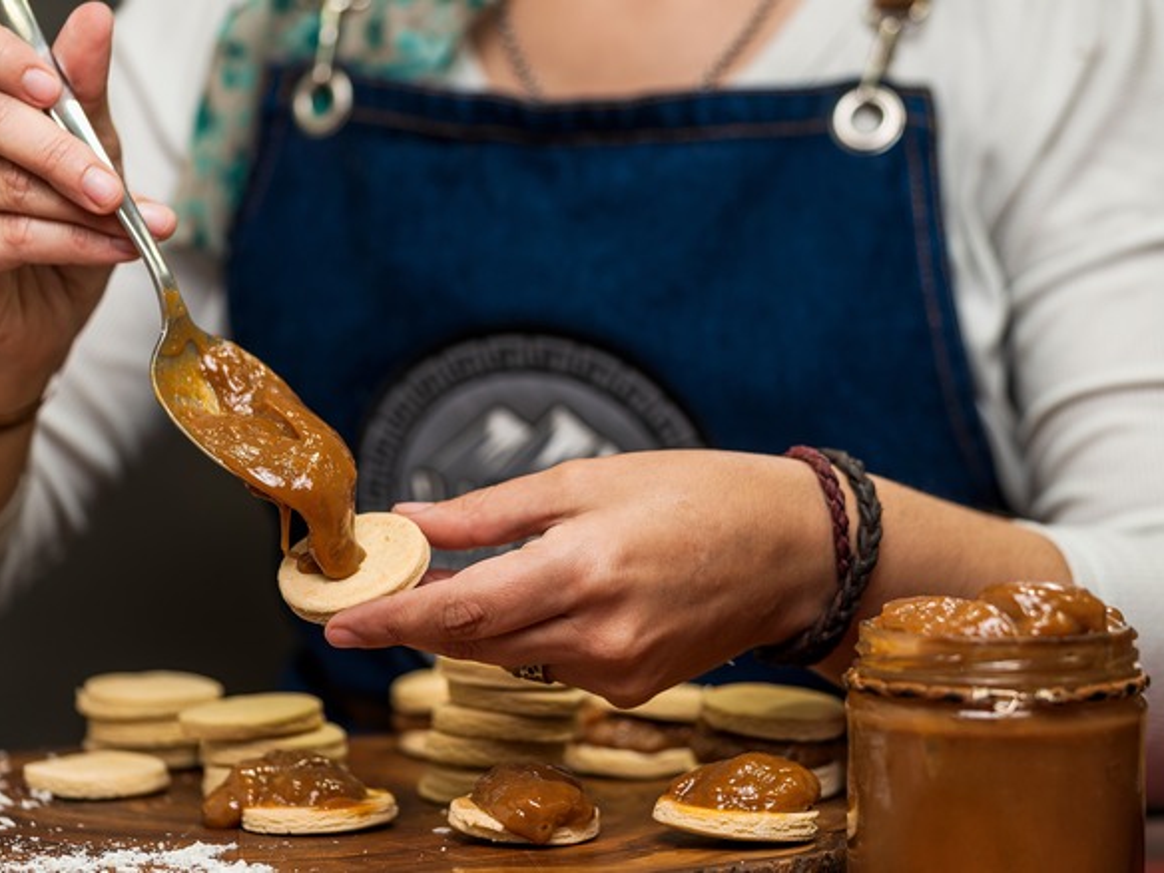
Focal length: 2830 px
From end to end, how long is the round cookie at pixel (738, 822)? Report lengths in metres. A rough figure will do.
Roughly 0.05 metres
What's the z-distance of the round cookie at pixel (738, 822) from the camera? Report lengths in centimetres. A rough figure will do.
Roughly 89 centimetres
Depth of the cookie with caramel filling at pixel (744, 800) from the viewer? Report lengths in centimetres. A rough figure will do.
Roughly 89 centimetres
